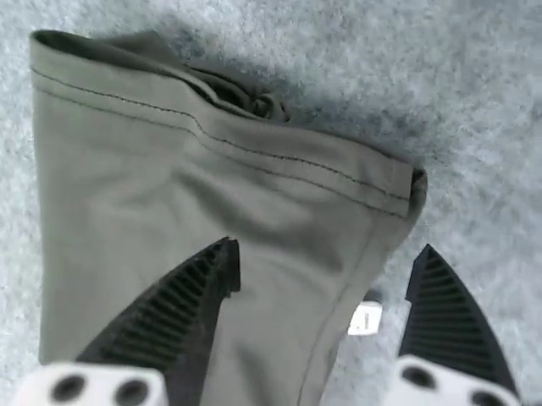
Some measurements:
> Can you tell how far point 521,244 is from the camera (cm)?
13.8 cm from the camera.
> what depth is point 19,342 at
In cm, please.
About 27.5 cm from the camera.
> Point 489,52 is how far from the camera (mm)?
Roughly 125 mm.
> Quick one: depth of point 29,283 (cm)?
About 25.1 cm.
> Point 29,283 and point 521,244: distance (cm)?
27.3 cm
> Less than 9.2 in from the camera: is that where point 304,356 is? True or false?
True
